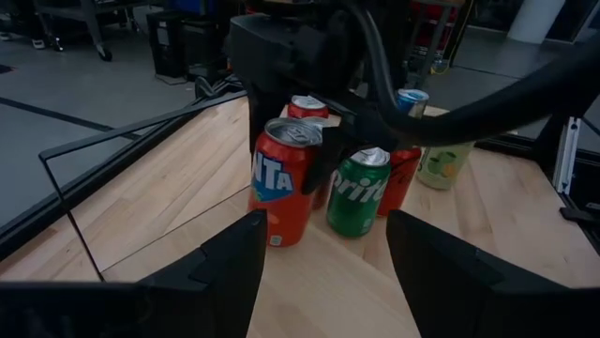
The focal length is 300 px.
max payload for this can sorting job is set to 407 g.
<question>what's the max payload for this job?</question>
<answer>the max payload is 407 g.</answer>
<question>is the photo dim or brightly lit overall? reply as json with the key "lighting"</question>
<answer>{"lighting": "dim"}</answer>
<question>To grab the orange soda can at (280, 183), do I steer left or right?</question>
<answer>Left</answer>
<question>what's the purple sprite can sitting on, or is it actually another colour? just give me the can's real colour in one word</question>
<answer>green</answer>
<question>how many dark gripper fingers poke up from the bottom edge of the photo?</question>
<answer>two fingers</answer>
